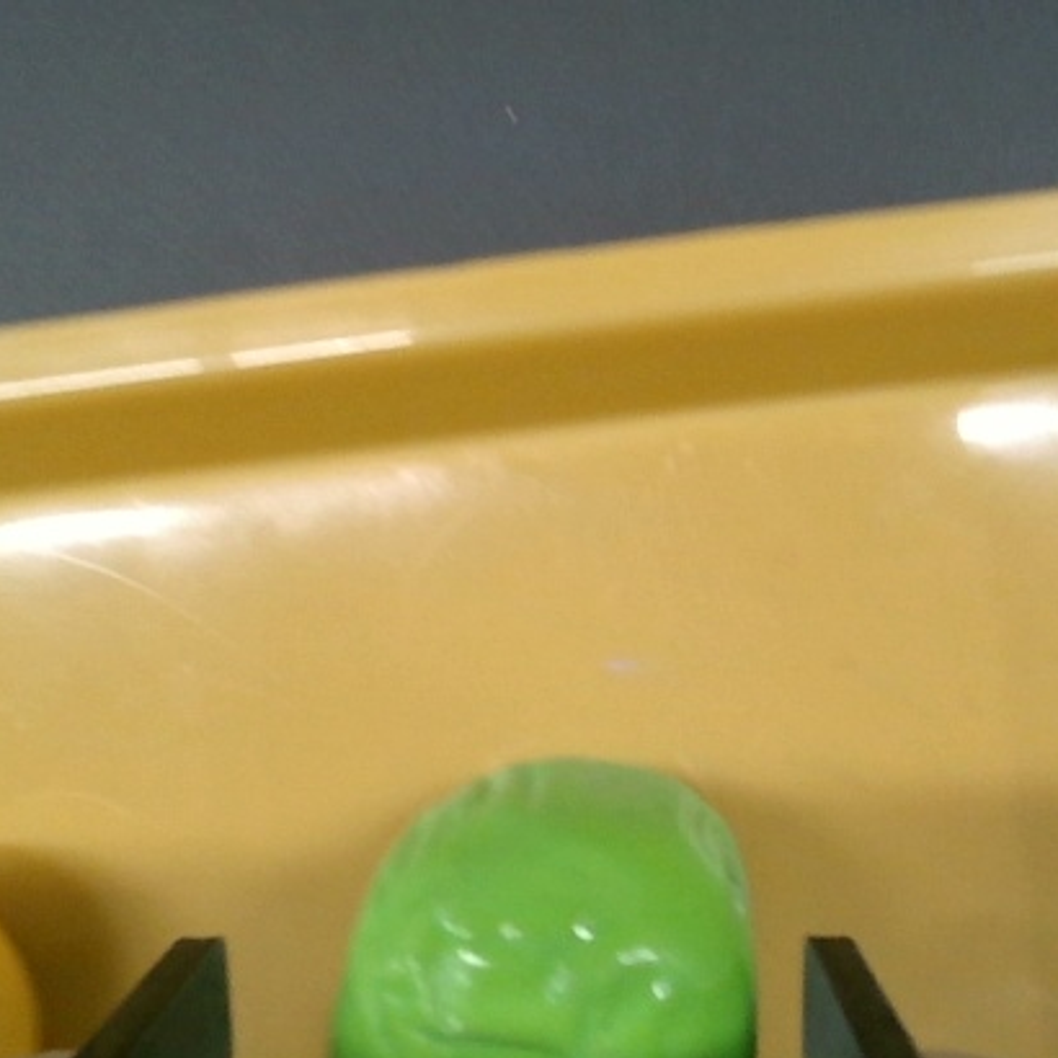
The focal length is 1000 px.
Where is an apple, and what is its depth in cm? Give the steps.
Location: (543, 994)
Opposite edges: (339, 998), (754, 998)
Span in pixels = 754 - 339 = 415 px
Physical span ≈ 5.6 cm
Distance = focal length * physical span / span in pixels = 1000 * 5.6 / 415 = 13.5 cm
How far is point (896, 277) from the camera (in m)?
0.174
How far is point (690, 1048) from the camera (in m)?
0.125
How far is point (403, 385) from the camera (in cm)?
18.5
